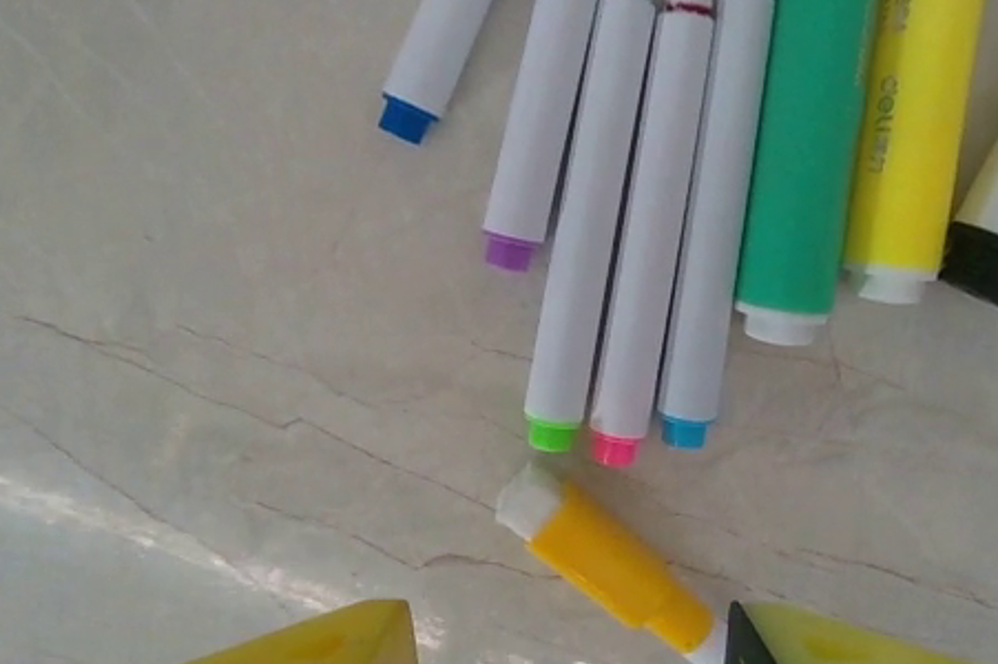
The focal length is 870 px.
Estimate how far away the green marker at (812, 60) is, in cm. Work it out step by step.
Physical size ≈ 1.4 cm
Endpoints: (772, 55), (864, 68)
Size in the image = √((864 − 772)² + (68 − 55)²) = 93 px
Depth = focal length × physical size ÷ size in the image = 870 × 1.4 ÷ 93 = 13.1 cm
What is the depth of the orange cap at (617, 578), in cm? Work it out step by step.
Physical size ≈ 1.3 cm
Endpoints: (598, 603), (646, 544)
Size in the image = √((646 − 598)² + (603 − 544)²) = 76 px
Depth = focal length × physical size ÷ size in the image = 870 × 1.3 ÷ 76 = 14.9 cm
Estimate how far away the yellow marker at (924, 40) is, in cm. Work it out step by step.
Physical size ≈ 1.5 cm
Endpoints: (876, 33), (977, 48)
Size in the image = √((977 − 876)² + (48 − 33)²) = 102 px
Depth = focal length × physical size ÷ size in the image = 870 × 1.5 ÷ 102 = 12.8 cm
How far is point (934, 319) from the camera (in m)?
0.148
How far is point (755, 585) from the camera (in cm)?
15.6
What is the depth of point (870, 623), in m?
0.158
